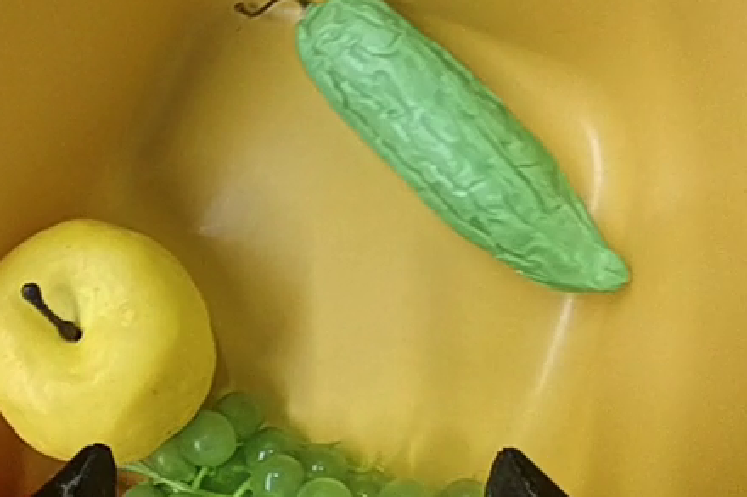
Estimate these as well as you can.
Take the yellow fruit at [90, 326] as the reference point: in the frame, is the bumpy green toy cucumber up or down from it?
Up

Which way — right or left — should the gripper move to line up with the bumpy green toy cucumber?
Right

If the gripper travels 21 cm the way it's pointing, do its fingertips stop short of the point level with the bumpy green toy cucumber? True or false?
False

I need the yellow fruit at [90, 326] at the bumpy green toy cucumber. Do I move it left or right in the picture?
Right

